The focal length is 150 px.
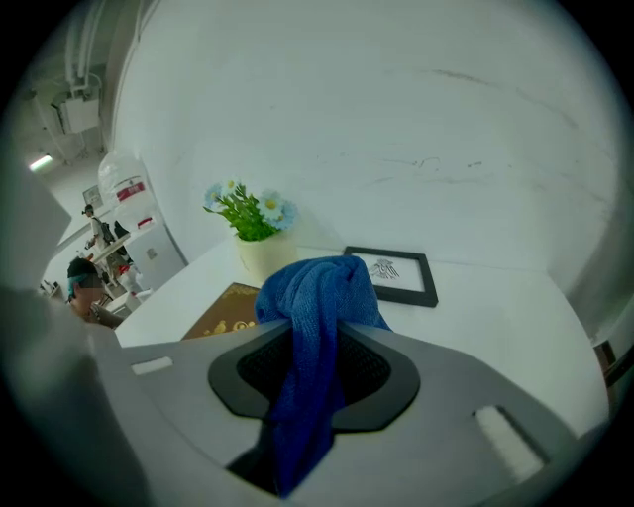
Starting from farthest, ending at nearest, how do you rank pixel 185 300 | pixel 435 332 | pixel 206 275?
1. pixel 206 275
2. pixel 185 300
3. pixel 435 332

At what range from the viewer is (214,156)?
29.3 cm

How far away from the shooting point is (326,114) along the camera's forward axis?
0.590 feet

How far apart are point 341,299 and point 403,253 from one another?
20.1cm

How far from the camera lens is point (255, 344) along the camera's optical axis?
0.212 ft

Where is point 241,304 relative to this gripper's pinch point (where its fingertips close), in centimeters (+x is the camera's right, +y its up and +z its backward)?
(-8.2, -1.1, -4.6)

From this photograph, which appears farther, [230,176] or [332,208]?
[230,176]

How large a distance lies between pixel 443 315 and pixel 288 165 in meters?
0.33

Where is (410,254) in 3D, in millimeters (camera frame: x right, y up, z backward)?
(160, -12, -238)

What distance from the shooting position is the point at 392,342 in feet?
0.22

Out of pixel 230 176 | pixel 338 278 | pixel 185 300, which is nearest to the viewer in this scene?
pixel 338 278

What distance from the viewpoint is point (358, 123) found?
17.4 cm

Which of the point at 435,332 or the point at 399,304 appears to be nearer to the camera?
the point at 435,332

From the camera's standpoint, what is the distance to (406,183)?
0.19 meters

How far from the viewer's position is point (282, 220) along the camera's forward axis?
181 millimetres

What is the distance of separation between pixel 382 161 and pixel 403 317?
0.702 feet

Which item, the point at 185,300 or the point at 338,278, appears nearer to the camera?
the point at 338,278

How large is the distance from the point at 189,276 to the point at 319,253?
30.2cm

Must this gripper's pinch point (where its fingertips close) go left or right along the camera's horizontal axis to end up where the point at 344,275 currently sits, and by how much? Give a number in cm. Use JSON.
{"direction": "right", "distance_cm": 2.5}

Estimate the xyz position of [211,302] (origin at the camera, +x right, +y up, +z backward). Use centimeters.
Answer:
(-18.4, -9.3, -21.4)

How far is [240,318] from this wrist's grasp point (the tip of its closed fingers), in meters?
0.08

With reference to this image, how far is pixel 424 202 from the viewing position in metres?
0.20

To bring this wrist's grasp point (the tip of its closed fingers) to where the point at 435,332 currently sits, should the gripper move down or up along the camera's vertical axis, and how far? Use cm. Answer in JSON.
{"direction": "down", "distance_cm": 4.5}

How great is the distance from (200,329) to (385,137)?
333 mm

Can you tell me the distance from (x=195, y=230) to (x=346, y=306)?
0.68 m

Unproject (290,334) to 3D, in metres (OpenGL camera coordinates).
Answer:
(-0.019, -0.056, -0.087)

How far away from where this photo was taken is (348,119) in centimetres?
17.5
